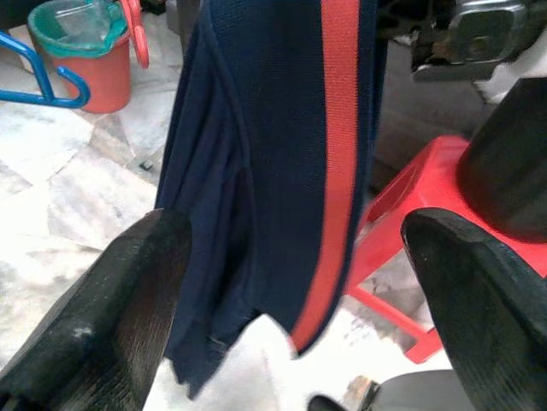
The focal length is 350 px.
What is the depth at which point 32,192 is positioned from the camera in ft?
3.108

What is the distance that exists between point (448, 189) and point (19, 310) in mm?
951

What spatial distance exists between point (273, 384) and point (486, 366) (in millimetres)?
813

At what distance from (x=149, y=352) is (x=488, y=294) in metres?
0.066

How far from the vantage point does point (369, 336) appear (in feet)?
2.917

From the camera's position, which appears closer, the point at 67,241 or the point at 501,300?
the point at 501,300

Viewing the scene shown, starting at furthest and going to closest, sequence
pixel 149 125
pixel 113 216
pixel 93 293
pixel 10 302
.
pixel 149 125 > pixel 113 216 > pixel 10 302 > pixel 93 293

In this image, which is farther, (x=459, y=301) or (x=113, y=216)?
(x=113, y=216)

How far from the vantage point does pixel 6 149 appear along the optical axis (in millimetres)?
1005

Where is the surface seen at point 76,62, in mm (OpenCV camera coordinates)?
(-563, -384, 959)

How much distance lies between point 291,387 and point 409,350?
31.3 centimetres

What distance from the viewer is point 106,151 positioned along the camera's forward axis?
1.062 metres

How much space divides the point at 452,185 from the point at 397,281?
1.467 ft

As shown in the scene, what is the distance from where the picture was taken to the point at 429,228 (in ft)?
0.300

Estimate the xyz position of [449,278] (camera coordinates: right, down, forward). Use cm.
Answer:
(3.8, 1.7, 7.8)

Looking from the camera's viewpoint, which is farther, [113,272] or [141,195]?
[141,195]

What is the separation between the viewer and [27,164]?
990 mm

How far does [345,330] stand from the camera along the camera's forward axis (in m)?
0.884

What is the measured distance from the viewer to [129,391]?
0.207ft

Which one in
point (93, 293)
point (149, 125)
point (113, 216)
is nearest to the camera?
point (93, 293)

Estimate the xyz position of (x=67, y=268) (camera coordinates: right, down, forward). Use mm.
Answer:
(-526, 164, 854)

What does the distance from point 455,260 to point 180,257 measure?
0.064 metres

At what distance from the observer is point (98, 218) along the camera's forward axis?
3.075 feet
